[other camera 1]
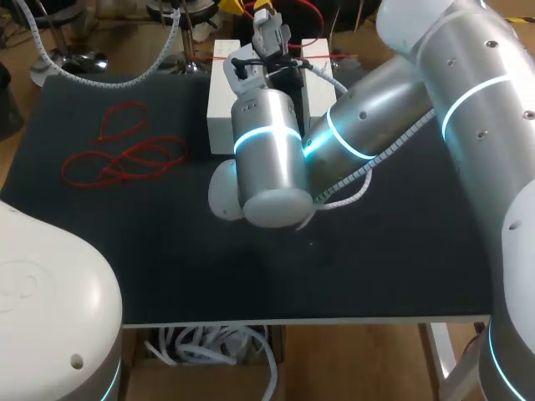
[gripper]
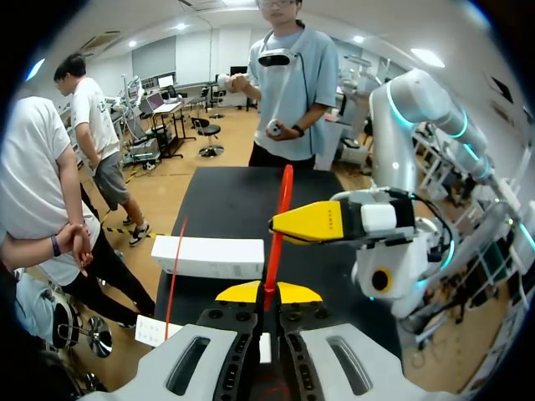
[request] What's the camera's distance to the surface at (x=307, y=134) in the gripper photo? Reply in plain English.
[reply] Judging by eye, the surface at (x=307, y=134) in the gripper photo is 30.2 inches from the camera.
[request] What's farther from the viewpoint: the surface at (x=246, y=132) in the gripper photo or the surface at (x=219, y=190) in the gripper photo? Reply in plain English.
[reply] Of the two, the surface at (x=246, y=132) in the gripper photo and the surface at (x=219, y=190) in the gripper photo, the farther is the surface at (x=246, y=132) in the gripper photo.
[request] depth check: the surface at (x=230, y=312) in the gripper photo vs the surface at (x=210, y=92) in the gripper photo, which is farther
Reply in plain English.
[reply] Between the surface at (x=210, y=92) in the gripper photo and the surface at (x=230, y=312) in the gripper photo, the one that lies farther from the camera is the surface at (x=210, y=92) in the gripper photo.
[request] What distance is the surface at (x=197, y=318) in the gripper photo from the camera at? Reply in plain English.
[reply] The estimated depth of the surface at (x=197, y=318) in the gripper photo from the camera is 13.9 inches.
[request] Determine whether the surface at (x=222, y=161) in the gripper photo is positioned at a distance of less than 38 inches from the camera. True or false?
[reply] False.
